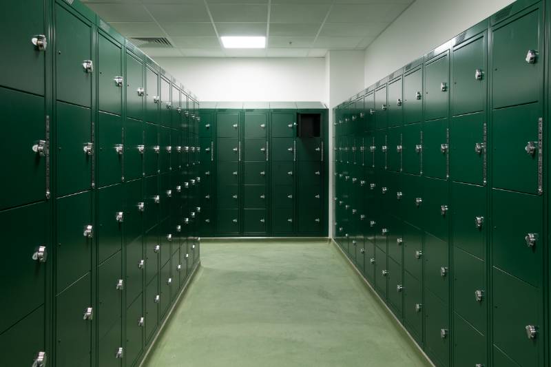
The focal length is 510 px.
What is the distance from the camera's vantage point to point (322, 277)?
248 inches

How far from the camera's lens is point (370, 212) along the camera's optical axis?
17.7 feet

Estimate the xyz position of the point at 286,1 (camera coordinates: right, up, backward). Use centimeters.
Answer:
(12, 200, -559)

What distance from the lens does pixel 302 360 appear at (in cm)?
377

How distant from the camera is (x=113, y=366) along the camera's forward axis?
286cm

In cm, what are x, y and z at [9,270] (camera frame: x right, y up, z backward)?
(-83, -27, -161)

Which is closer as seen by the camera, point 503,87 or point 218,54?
point 503,87

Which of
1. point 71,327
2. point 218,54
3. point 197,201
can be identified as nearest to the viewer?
point 71,327

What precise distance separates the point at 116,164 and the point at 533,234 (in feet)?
6.90

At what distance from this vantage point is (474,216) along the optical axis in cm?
269

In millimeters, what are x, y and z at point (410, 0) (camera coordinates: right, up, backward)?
(1479, 2002, -5590)

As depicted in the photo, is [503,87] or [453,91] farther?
[453,91]

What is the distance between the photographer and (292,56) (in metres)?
8.90

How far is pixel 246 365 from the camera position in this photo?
3.67m

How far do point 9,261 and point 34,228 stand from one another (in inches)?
8.2

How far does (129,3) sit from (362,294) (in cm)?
408

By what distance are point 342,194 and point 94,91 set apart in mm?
5267

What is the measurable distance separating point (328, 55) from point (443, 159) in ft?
18.9

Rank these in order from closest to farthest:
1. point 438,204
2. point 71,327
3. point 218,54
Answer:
point 71,327 → point 438,204 → point 218,54

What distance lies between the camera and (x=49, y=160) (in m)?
1.92

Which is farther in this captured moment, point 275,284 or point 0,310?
point 275,284

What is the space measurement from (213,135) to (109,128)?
570cm

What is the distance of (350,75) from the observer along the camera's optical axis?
8414 mm
